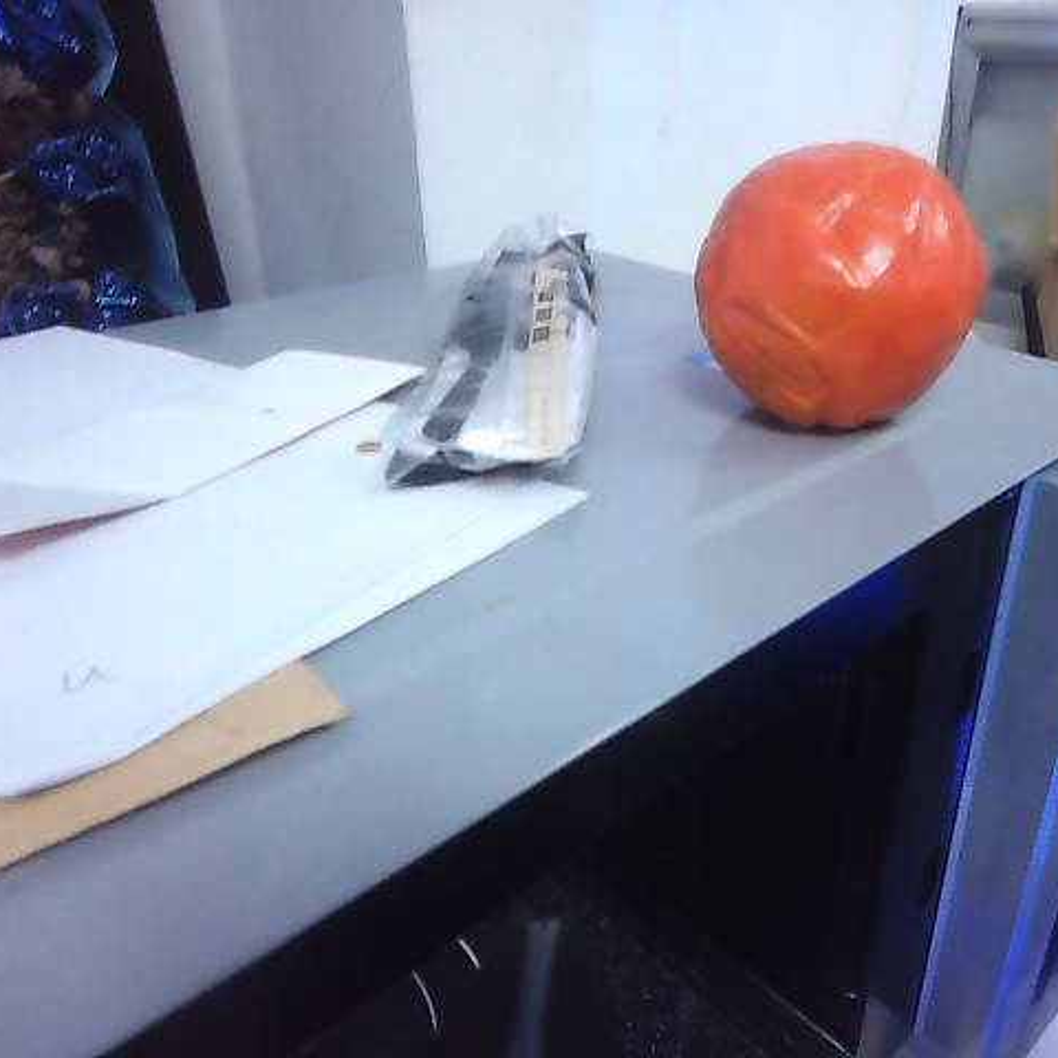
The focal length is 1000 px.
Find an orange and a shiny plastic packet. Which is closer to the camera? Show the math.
Orange: at (845, 283), depth: about 24.1 cm
Shiny plastic packet: at (494, 351), depth: about 30.1 cm
Compare the depths: 24.1 < 30.1
Answer: orange
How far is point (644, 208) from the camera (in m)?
0.680
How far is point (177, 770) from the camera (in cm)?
15.1
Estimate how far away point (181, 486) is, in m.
0.234
